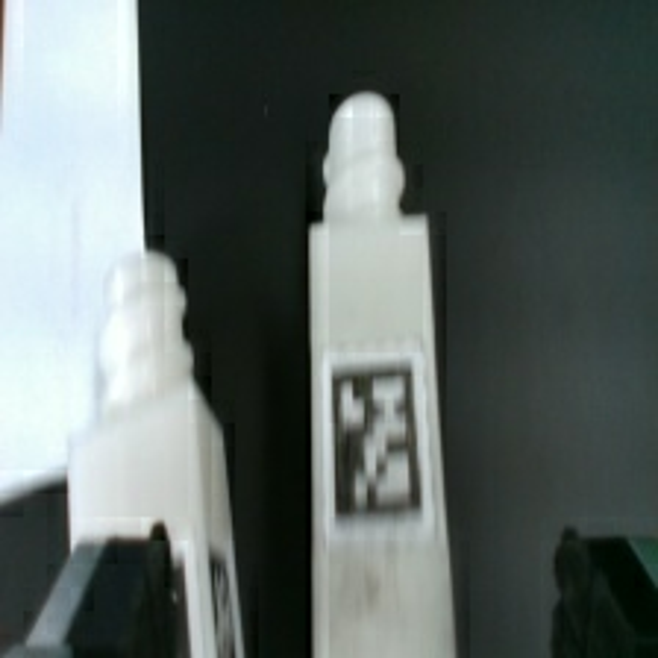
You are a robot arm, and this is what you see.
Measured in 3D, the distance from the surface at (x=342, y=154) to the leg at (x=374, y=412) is 0.05 m.
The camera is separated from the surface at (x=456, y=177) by 0.16 m.
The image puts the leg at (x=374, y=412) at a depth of 0.11 m.
